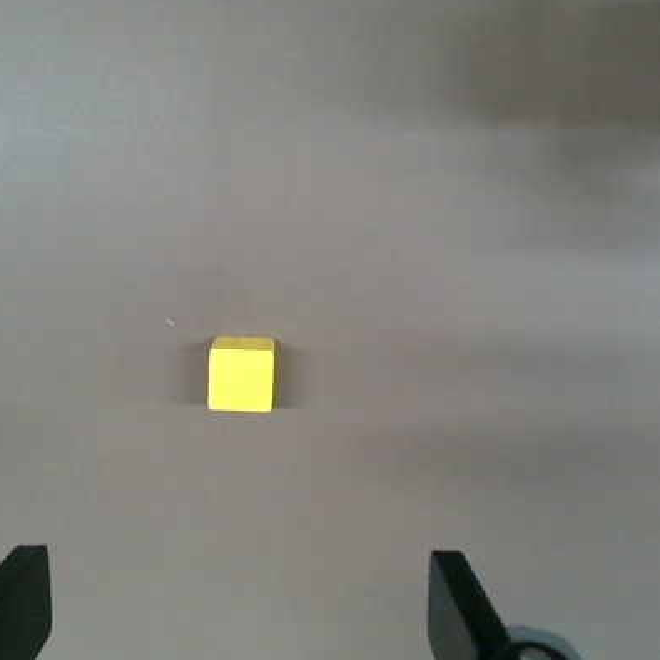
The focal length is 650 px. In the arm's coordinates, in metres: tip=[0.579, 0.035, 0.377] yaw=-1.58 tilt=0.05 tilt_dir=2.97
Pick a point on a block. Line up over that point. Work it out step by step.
Block: at (241, 361)
Spot straight below the gripper: (274, 329)
Error right in the picture ≈ -0.024 m
Error up in the picture ≈ -0.016 m
Picture right, in the arm's axes = (cos(yaw), sin(yaw)) = (cos(-1.58), sin(-1.58)) = (-0.009, -1.000)
Picture up, in the arm's axes = (-sin(yaw), cos(yaw)) = (1.000, -0.009)
Move = error right × picture right + error up × picture up = -0.024 × (-0.009, -1.000) + (-0.016) × (1.000, -0.009) = (-0.016, 0.024) m
Goal = tip + move = (0.579, 0.035) + (-0.016, 0.024) = (0.563, 0.059) m
Distance to move = √((-0.016)² + 0.024²) = 0.029 m
Already lined up (within 0.02 m)? 0.029 ≥ 0.02, so no
